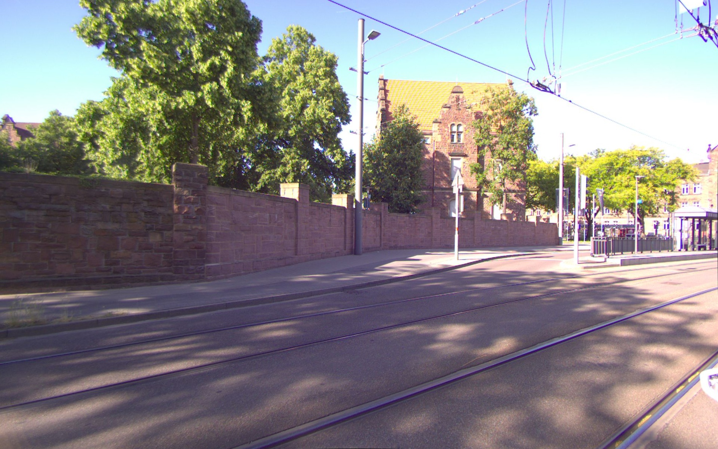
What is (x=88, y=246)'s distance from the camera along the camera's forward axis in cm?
790

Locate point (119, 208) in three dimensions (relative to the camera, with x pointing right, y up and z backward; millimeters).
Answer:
(-5400, 394, -8217)

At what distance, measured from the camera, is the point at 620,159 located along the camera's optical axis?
48.8 metres

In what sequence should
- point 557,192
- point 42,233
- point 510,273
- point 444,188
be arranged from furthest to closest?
point 444,188, point 557,192, point 510,273, point 42,233

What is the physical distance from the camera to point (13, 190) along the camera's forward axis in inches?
285

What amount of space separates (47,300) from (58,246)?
1591 mm

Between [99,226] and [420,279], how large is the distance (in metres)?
8.01

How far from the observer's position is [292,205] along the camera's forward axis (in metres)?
12.8

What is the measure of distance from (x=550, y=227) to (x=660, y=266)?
2205 cm

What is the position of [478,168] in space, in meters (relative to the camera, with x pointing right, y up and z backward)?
(12.62, 6.12, -39.80)

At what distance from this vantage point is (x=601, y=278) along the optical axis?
11483 millimetres

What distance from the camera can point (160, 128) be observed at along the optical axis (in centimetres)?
1725

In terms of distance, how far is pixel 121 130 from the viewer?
14.7 meters

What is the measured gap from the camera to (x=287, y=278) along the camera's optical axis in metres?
9.47

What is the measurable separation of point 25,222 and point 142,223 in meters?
2.00

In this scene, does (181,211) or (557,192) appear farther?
(557,192)

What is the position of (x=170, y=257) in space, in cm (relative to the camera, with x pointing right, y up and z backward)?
(-451, -69, -871)

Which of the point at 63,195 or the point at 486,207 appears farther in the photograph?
the point at 486,207

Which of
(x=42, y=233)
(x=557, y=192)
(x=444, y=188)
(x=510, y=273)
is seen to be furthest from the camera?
(x=444, y=188)

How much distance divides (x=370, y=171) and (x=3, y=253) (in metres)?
21.0

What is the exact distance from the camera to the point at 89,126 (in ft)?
51.5

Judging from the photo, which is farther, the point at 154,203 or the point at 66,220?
the point at 154,203

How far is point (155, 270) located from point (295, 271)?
3.59m
